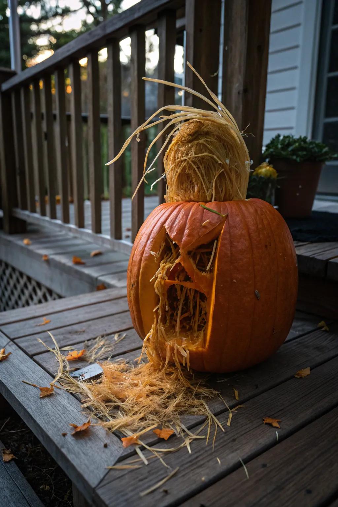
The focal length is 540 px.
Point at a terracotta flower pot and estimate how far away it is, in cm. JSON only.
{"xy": [296, 186], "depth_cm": 184.2}
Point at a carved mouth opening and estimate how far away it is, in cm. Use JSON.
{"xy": [181, 292], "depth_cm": 122.7}
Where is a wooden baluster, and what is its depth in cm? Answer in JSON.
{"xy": [135, 123], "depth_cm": 176.1}
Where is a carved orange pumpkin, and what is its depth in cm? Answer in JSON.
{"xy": [214, 282], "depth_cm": 115.3}
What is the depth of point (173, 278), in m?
1.20
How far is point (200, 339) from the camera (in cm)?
118.0
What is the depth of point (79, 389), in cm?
116.4
